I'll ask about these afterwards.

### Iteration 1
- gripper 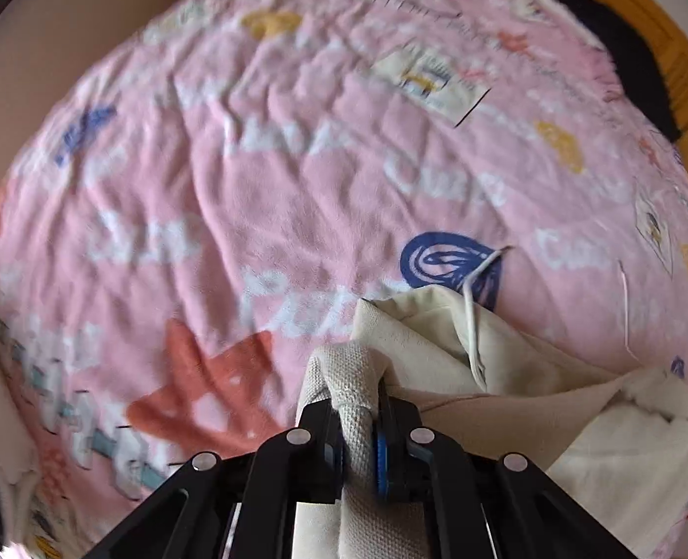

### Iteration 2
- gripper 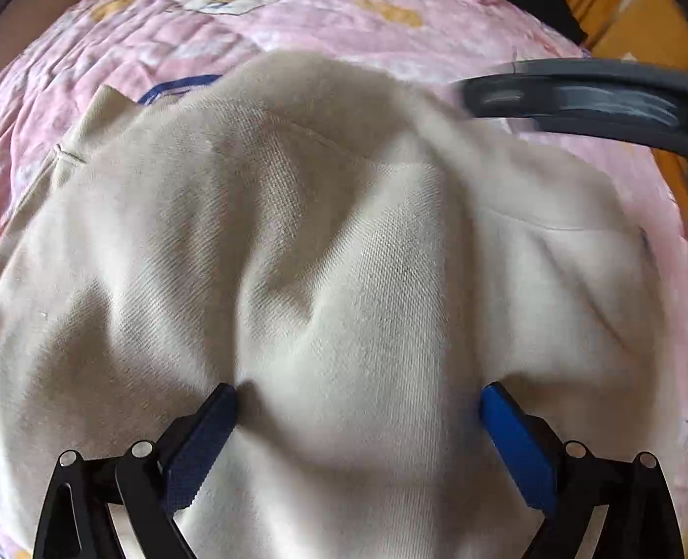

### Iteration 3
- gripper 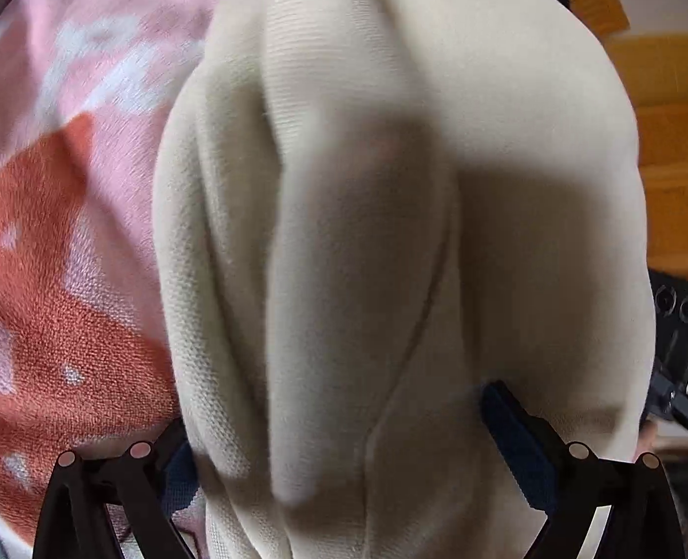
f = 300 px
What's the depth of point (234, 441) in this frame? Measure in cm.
6.3 centimeters
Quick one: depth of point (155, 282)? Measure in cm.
8.2 centimeters
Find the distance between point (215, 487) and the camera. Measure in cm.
6.4 centimeters
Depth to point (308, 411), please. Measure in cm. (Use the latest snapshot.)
6.2 centimeters
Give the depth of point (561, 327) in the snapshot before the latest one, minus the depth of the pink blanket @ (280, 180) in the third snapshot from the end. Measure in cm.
-15.4 centimeters
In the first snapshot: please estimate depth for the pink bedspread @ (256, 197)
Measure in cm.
27.9 centimeters
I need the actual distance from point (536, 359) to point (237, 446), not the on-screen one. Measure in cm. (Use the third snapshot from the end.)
27.2 centimeters
